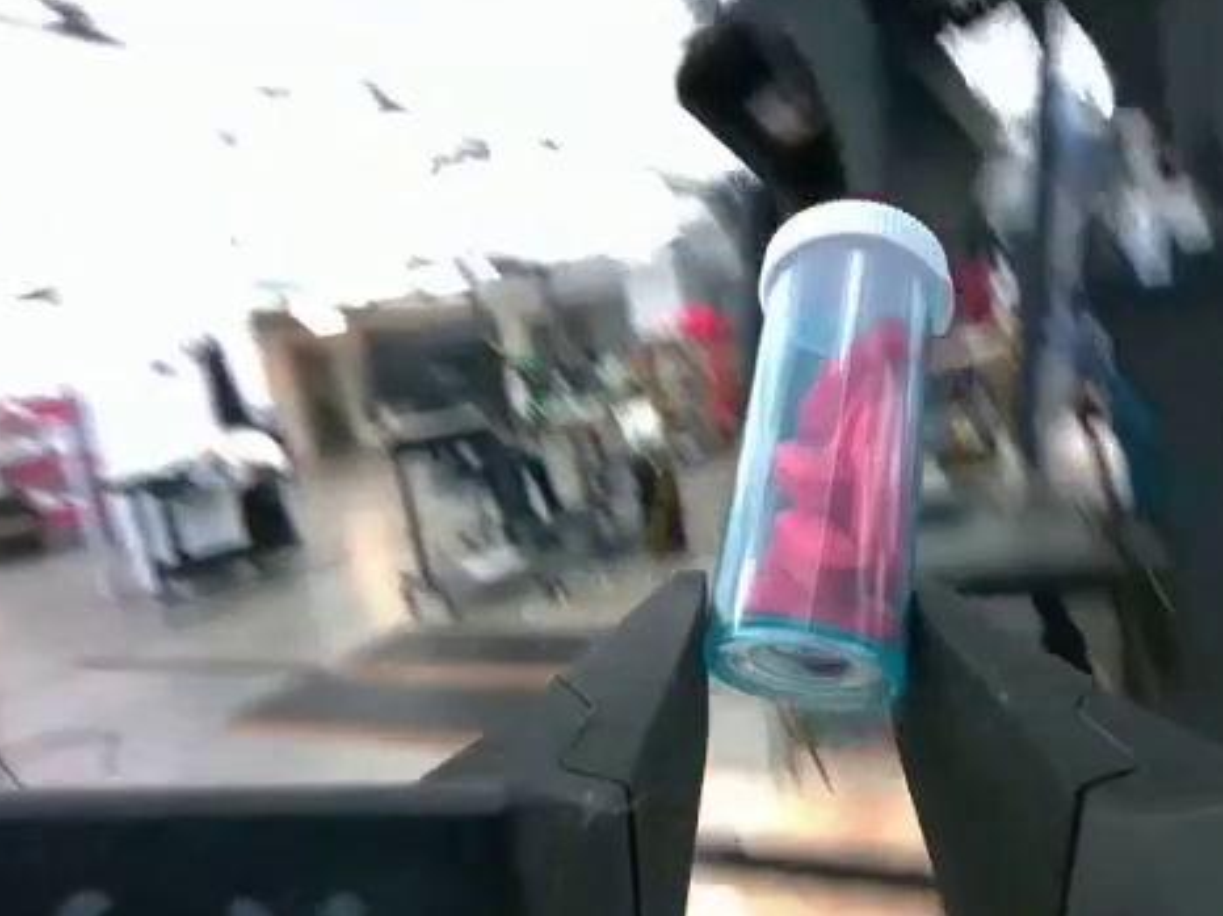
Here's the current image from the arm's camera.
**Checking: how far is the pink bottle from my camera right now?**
9.6 cm

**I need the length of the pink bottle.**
6.3 cm

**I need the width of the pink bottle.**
2.1 cm

